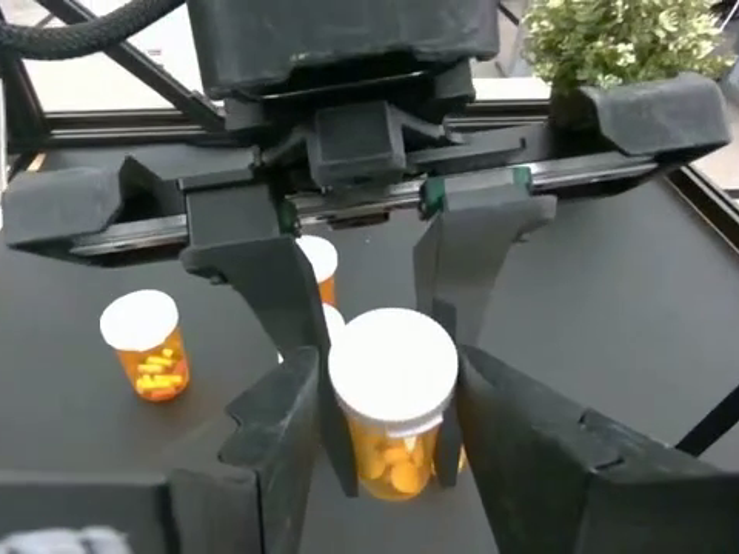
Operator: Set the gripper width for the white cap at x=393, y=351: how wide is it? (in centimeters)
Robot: That'd be about 2.5 centimeters.
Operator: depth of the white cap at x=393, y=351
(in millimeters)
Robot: The depth is 100 millimeters.
